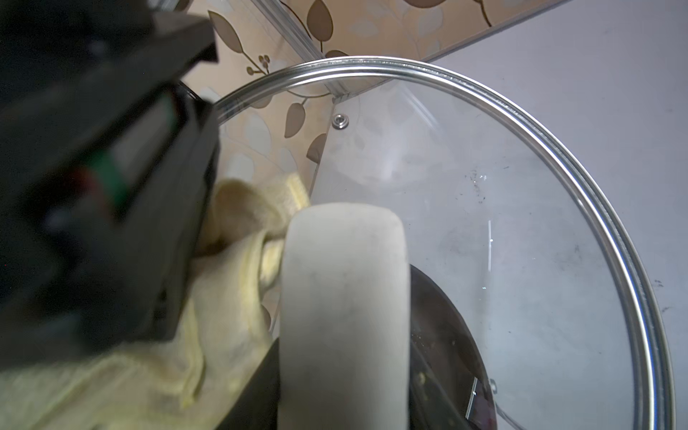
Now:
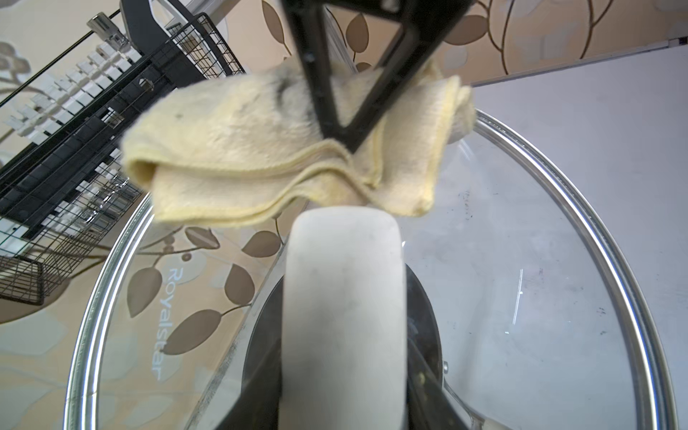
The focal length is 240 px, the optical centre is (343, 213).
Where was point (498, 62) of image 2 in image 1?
[479, 14]
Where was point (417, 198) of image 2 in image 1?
moved
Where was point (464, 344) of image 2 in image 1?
[504, 345]
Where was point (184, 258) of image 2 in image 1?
hidden
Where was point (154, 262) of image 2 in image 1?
hidden
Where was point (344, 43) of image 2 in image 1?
[307, 34]
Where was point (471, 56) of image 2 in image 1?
[447, 16]
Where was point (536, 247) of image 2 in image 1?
[565, 221]
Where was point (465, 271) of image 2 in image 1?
[489, 262]
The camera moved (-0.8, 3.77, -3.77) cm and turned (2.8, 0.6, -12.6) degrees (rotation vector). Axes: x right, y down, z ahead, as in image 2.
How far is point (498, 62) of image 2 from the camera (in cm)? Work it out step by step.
Match in image 1: (479, 14)
Lens distortion: small, but non-square pixels can throw off triangulation
Depth ≈ 55.9 cm
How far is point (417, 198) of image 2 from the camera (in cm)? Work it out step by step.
Match in image 1: it moved, so can't triangulate
Depth ≈ 12.2 cm
